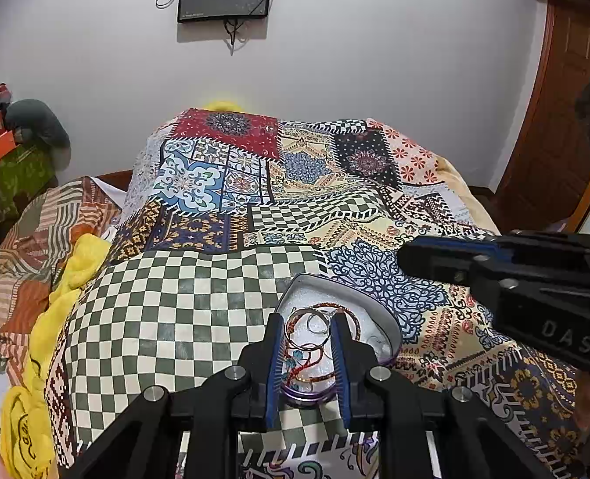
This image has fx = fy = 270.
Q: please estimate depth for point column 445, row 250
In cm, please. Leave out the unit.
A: 11.2
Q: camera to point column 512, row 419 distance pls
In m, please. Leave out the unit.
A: 0.118
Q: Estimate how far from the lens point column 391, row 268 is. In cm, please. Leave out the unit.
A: 27.4
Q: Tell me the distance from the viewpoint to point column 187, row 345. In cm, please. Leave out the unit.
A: 18.6
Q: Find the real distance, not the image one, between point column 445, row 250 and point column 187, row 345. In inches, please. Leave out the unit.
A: 7.4
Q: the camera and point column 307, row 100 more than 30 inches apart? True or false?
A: true
